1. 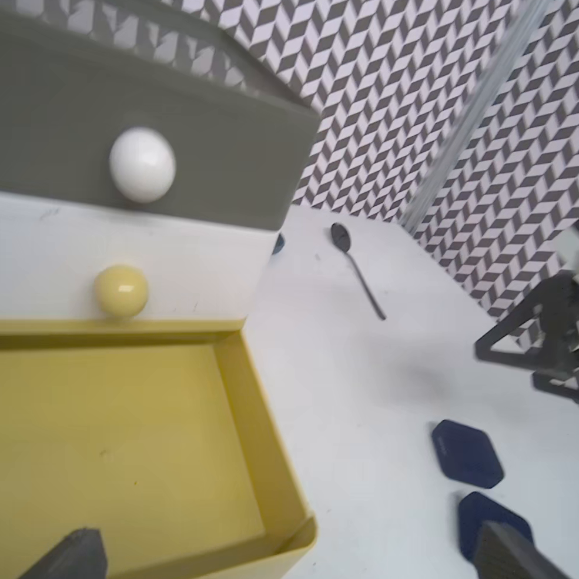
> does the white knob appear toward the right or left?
left
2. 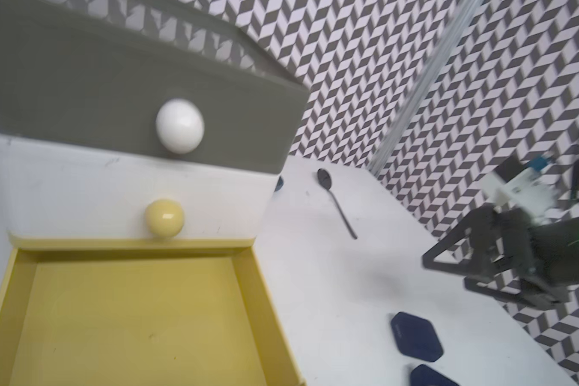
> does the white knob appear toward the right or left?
left
